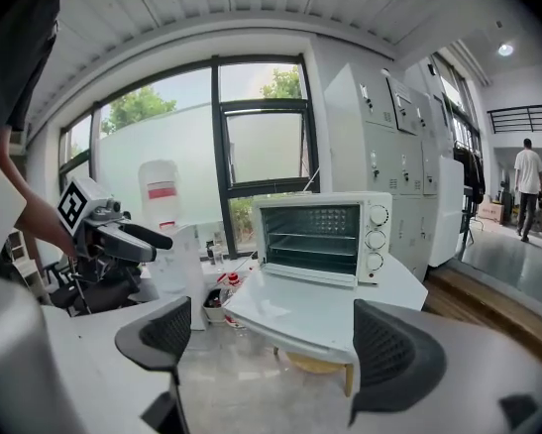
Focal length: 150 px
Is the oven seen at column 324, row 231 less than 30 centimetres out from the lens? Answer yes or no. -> no
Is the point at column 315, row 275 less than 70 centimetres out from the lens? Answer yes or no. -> yes
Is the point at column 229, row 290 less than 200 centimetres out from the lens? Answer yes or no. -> yes
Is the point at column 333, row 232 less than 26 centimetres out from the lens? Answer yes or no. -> no
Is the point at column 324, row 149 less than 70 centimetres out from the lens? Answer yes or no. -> no
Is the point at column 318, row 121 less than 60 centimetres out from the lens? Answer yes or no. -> no
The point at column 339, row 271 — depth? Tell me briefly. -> Its depth is about 43.7 centimetres.
